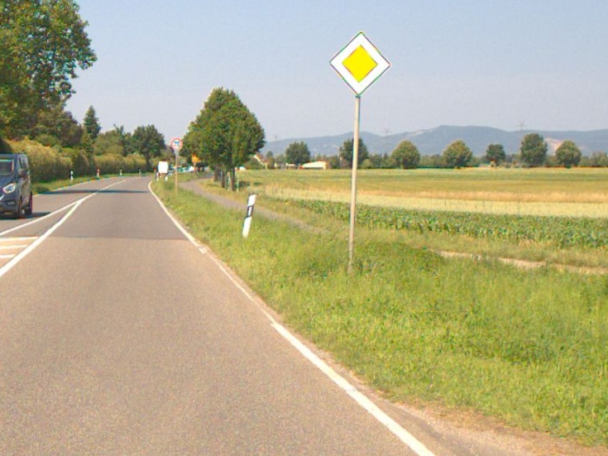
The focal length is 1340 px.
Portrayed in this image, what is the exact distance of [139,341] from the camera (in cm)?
1196

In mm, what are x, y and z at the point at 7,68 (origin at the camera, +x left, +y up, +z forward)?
(16998, 8711, 75194)

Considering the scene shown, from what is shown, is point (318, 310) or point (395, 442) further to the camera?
point (318, 310)

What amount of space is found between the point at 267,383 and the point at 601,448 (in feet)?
9.06

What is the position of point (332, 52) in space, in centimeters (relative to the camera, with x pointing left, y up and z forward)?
(-36, 218, 1751)

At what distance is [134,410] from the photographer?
8.29m

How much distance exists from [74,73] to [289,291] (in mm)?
64743

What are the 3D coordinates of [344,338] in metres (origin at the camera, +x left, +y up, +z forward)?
(-0.34, -0.92, 11.83)

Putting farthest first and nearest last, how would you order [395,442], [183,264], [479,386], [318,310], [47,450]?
[183,264] → [318,310] → [479,386] → [395,442] → [47,450]

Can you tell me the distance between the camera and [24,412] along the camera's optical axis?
8177mm

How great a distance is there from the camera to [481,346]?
11610mm

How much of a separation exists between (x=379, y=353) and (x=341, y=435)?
329 centimetres

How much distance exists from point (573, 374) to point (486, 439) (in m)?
2.63

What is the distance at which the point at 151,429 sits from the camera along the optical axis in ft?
25.5

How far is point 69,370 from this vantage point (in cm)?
996

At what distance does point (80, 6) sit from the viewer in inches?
2951

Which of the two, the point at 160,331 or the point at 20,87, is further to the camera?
the point at 20,87

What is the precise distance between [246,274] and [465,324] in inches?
290

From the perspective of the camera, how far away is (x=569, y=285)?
1917cm

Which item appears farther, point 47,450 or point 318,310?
point 318,310

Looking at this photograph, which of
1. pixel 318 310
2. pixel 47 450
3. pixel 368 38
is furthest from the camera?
pixel 368 38

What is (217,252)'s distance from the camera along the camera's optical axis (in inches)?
972

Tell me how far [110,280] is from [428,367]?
28.6 ft
